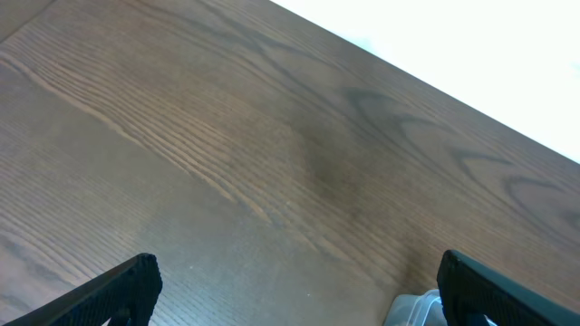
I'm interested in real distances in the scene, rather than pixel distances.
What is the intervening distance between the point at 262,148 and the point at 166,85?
0.613ft

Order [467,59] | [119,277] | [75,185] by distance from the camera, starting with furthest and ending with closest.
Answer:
[467,59]
[75,185]
[119,277]

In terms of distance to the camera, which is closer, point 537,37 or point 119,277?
point 119,277

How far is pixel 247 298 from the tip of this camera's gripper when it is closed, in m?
0.320

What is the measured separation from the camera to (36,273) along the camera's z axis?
364 millimetres

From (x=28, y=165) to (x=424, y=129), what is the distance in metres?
0.594

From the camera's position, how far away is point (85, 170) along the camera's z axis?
0.411 meters

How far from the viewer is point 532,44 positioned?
373mm

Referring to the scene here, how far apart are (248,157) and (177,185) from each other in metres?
0.109

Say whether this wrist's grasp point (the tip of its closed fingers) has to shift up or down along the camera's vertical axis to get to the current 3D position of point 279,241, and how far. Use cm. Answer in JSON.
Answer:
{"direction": "down", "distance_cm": 7.3}

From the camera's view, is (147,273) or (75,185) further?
(75,185)

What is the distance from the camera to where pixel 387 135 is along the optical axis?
18.67 inches

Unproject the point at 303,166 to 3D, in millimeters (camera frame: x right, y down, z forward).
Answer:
(17, 4, 444)

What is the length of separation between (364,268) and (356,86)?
0.956ft

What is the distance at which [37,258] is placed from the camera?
369 mm

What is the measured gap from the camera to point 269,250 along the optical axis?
400 millimetres

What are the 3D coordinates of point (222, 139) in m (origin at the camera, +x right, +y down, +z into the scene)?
(-0.105, -0.036, 0.446)

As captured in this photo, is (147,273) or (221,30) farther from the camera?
(221,30)

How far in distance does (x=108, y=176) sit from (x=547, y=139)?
0.688 meters

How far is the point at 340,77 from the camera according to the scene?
50.2 centimetres

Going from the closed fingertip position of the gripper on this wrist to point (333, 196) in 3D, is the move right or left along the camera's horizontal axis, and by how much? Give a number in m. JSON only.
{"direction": "right", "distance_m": 0.061}

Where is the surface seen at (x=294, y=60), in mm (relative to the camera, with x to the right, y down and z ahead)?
(5, -177, 505)

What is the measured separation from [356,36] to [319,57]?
0.073m

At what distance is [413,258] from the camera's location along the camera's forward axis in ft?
1.360

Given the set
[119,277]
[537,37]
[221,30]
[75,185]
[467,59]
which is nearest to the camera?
[119,277]

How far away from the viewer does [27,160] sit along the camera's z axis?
40.7 centimetres

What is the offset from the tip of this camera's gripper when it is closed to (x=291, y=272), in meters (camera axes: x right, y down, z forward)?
(0.000, 0.112, 0.298)
